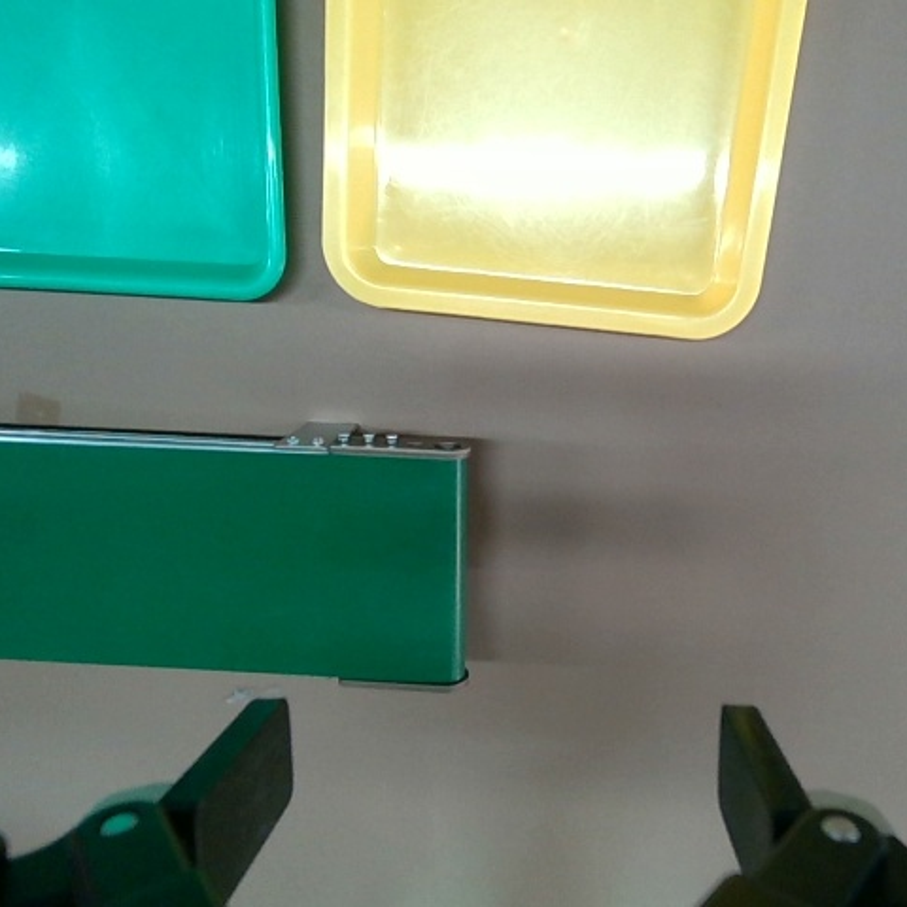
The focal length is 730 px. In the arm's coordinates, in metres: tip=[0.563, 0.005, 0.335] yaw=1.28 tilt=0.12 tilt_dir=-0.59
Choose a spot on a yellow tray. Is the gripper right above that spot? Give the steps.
Yellow tray: at (548, 161)
Going straight down, the gripper lands at: (557, 428)
Error right in the image ≈ -0.003 m
Error up in the image ≈ 0.169 m
Image right, in the arm's axes = (cos(yaw), sin(yaw)) = (cos(1.28), sin(1.28)) = (0.287, 0.958)
Image up, in the arm's axes = (-sin(yaw), cos(yaw)) = (-0.958, 0.287)
Move = error right × image right + error up × image up = -0.003 × (0.287, 0.958) + 0.169 × (-0.958, 0.287) = (-0.163, 0.046) m
New position = tip + move = (0.563, 0.005) + (-0.163, 0.046) = (0.400, 0.051) m
Length of the move = √((-0.163)² + 0.046²) = 0.169 m
Lined up (within 0.02 m)? 0.169 ≥ 0.02, so no
